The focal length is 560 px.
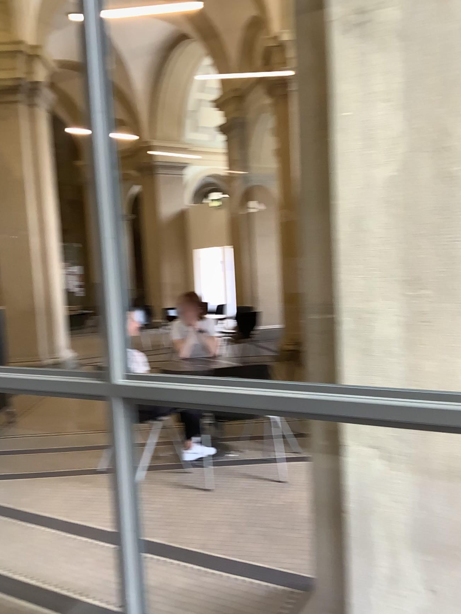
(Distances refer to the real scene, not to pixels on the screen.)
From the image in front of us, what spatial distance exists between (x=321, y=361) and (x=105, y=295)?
755 mm

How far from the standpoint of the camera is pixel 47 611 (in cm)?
244

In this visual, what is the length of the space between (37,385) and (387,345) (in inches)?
40.1

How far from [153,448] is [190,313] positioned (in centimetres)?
121

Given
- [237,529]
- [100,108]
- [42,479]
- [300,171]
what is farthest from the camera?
[42,479]

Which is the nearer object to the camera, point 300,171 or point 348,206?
point 348,206

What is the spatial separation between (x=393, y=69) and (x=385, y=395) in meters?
0.88

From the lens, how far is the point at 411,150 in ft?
4.87

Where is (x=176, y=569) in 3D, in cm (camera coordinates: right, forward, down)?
(-26, 270, 128)

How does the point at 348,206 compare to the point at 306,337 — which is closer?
the point at 348,206

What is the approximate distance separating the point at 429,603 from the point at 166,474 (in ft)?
8.58

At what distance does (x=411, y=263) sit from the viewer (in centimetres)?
151

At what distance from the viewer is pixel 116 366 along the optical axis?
152cm

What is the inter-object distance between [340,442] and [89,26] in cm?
135

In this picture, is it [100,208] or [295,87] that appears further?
[295,87]

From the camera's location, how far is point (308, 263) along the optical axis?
1.86 m

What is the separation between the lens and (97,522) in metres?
3.32

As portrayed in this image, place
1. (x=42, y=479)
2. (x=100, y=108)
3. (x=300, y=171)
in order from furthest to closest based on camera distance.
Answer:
(x=42, y=479) > (x=300, y=171) > (x=100, y=108)

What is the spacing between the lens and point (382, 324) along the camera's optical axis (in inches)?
61.6

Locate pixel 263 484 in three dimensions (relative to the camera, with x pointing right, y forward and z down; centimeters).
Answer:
(22, 371, 119)

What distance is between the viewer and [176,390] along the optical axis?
1.45 meters

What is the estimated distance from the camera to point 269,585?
2.47m

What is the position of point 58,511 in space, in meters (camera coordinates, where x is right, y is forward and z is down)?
(-1.07, 3.46, 1.27)
